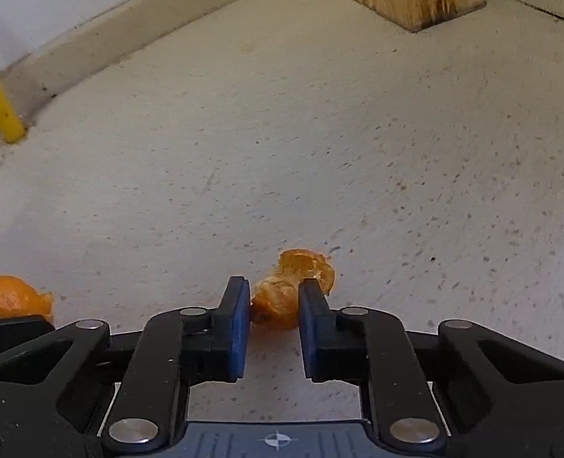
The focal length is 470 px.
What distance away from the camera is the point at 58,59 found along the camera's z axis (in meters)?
0.347

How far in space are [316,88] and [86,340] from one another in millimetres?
232

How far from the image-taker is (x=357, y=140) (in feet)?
0.798

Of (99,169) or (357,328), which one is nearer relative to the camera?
(357,328)

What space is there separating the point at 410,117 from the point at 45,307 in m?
0.205

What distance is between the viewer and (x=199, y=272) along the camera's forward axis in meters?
0.210

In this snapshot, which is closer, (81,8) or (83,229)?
(83,229)

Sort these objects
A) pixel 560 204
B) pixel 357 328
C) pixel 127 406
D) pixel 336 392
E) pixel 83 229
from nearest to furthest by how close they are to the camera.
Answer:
pixel 127 406
pixel 357 328
pixel 336 392
pixel 560 204
pixel 83 229

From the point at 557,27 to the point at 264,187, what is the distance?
0.792 ft

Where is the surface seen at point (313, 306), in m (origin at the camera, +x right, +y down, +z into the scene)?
(0.008, 0.019, 0.113)

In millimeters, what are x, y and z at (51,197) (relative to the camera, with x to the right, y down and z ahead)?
(-142, -17, 270)

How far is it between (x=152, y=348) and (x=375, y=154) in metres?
0.176

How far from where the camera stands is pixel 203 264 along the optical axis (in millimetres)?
212

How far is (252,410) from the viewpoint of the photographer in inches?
6.43

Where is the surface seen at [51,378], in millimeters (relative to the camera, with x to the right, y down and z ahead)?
(-37, 25, 69)

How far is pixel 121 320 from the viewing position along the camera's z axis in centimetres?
20.0

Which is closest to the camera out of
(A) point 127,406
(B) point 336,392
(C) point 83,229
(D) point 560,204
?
(A) point 127,406

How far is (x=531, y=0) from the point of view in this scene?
0.296 metres

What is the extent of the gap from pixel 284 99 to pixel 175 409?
0.241 metres

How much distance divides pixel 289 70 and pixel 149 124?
99mm

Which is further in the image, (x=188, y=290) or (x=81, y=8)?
(x=81, y=8)

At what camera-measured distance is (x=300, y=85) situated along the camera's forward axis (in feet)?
0.945

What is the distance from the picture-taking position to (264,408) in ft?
0.534
